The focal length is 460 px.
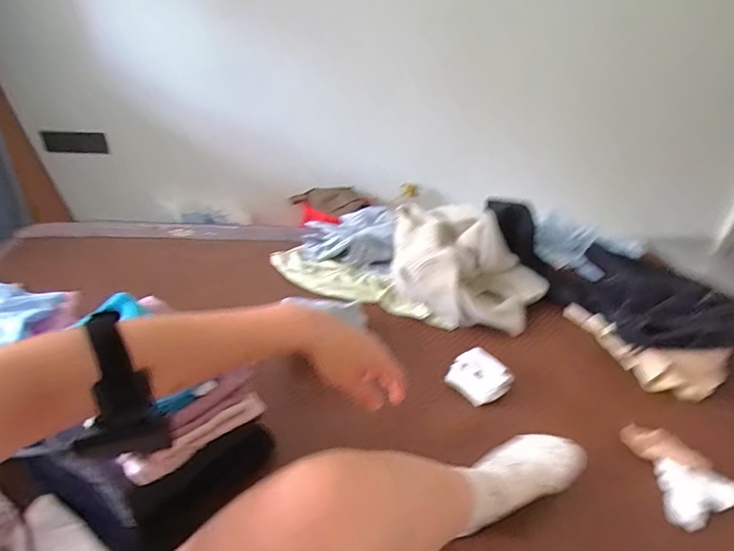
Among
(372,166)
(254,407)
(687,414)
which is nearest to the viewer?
(254,407)

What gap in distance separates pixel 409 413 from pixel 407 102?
1008 mm

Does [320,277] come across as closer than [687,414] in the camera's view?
No

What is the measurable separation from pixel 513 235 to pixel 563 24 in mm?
613

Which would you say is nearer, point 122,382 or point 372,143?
point 122,382

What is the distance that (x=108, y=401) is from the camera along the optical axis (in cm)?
33.4

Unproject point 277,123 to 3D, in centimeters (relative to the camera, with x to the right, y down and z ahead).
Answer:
(-27.1, -45.8, 138.8)

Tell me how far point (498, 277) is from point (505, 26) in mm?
651

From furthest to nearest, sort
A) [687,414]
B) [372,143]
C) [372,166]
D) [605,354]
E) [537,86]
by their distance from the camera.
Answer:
[372,166] → [372,143] → [537,86] → [605,354] → [687,414]

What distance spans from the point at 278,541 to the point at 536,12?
1.31 meters

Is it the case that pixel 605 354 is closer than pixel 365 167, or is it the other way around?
pixel 605 354

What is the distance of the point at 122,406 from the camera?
13.38 inches

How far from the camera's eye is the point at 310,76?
1122 mm

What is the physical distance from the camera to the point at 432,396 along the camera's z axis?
2.664 feet

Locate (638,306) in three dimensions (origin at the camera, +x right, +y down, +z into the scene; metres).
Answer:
(0.553, 0.063, 0.938)

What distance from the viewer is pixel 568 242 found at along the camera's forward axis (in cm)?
124.0

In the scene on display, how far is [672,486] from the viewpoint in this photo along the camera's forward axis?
67.0cm

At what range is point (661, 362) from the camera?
879 millimetres

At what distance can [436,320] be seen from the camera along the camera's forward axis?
96.8 centimetres

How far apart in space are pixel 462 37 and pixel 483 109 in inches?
15.82

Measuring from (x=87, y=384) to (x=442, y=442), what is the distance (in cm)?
61.0

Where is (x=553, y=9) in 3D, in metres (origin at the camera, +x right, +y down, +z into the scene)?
(0.476, -0.681, 1.175)

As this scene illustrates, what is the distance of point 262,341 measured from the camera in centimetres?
37.4
